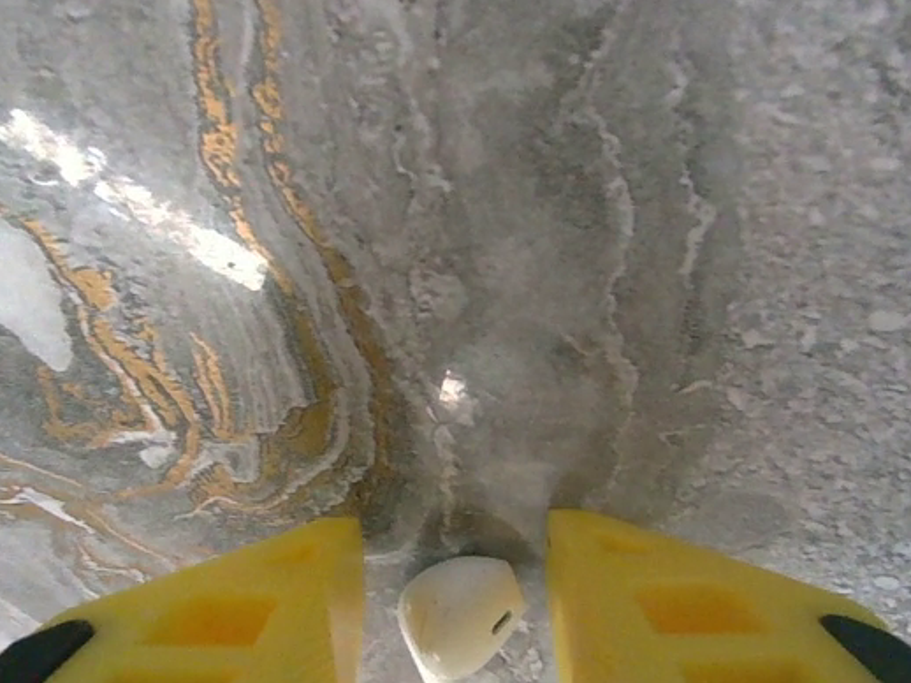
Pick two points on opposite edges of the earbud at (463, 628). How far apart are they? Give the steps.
Real size ≈ 1.7 cm
Edges: (411, 652), (524, 601)
Apparent size = √((524 − 411)² + (652 − 601)²) = 124 px
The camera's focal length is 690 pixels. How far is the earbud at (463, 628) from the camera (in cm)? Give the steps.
Distance from the camera = focal length × real size ÷ apparent size = 690 × 1.7 ÷ 124 = 9.5 cm
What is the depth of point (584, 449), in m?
0.09
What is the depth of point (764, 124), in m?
0.07
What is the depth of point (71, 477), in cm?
9.7
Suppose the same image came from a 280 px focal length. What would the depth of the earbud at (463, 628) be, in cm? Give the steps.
Distance from the camera = focal length × real size ÷ apparent size = 280 × 1.7 ÷ 124 = 3.8 cm
